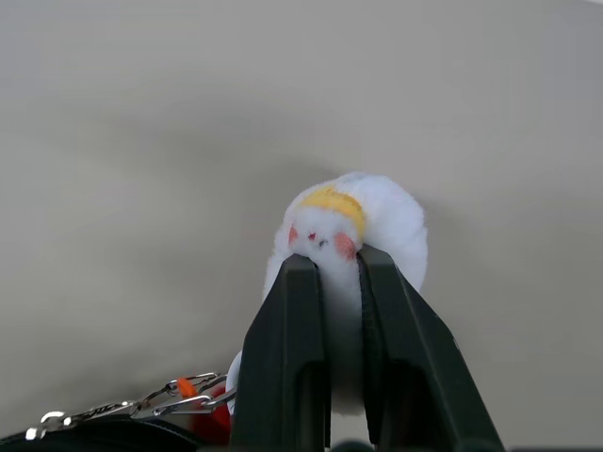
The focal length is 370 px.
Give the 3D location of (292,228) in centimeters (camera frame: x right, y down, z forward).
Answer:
(-0.1, 0.1, 9.1)

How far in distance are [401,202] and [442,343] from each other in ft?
0.151

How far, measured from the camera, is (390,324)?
0.064 metres

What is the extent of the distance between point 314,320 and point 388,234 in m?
0.039

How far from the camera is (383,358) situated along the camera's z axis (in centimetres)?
6.0

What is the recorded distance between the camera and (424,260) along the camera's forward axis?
0.102m

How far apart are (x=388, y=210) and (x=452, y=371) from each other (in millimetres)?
47

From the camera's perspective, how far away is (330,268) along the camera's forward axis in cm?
7.9

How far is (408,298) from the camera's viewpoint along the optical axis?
69mm

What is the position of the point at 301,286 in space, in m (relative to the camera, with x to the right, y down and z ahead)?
(0.001, 0.011, 0.071)

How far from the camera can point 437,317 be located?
68mm

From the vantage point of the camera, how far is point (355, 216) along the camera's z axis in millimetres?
86

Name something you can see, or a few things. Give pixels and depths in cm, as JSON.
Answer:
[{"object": "small white-yellow charm", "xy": [354, 220], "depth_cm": 8.5}]

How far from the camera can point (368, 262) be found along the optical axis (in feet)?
0.248

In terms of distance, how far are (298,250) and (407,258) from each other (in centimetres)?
3.1
